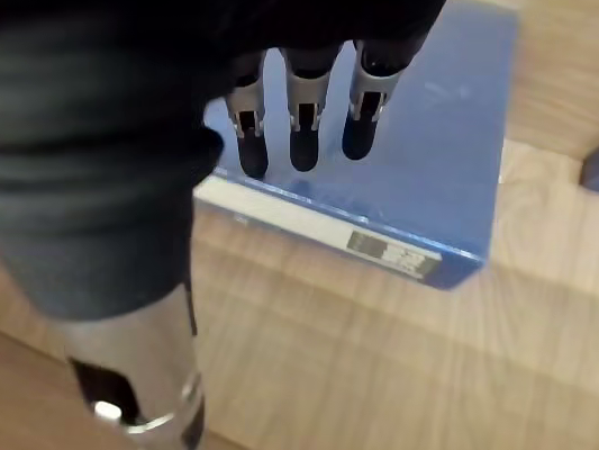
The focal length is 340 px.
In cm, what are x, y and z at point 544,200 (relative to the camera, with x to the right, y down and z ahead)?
(23.8, -2.2, 35.7)

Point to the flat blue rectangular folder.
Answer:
[427, 136]

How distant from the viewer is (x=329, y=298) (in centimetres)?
32.1

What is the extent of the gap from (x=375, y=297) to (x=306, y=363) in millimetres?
90

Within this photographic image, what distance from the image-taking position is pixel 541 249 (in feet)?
1.118

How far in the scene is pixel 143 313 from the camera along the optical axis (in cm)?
5.2

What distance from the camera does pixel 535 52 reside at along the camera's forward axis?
27.1 cm

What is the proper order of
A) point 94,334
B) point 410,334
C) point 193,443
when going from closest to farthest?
point 94,334 → point 193,443 → point 410,334

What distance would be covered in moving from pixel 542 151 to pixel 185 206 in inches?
15.98

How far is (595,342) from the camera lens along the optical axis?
0.309 m

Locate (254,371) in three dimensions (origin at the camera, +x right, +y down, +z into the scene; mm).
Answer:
(-40, 130, 290)

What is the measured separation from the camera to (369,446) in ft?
0.899

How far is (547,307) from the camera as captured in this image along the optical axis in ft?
1.052

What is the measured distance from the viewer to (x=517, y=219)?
352 millimetres

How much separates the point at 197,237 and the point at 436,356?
0.246 m

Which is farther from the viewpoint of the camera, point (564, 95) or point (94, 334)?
point (564, 95)

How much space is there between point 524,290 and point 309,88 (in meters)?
0.300

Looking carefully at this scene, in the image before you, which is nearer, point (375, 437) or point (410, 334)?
point (375, 437)
